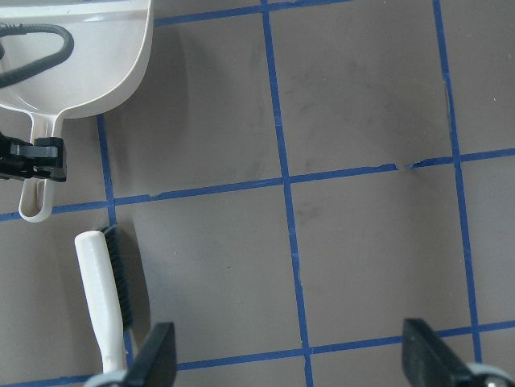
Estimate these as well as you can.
Estimate the camera's range to the handle seen at (95,266). About 18.2 inches.
Which side of the fingers is the handle seen at (95,266) on, and how far over? Left 8.5 inches.
